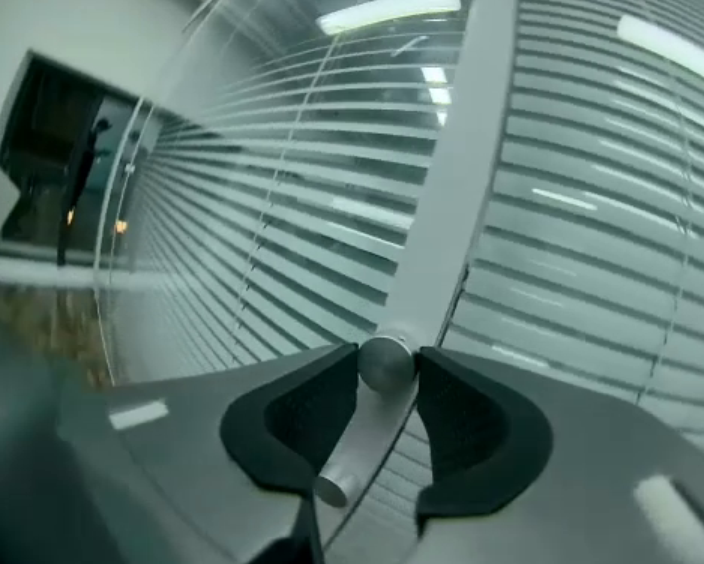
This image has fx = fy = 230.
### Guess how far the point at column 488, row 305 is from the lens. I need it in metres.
0.115 m

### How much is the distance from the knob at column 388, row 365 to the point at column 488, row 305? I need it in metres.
0.065 m

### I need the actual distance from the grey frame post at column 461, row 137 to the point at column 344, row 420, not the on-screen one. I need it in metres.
0.155 m

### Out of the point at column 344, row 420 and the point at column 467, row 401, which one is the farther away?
the point at column 344, row 420

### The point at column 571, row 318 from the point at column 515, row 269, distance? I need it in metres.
0.043 m

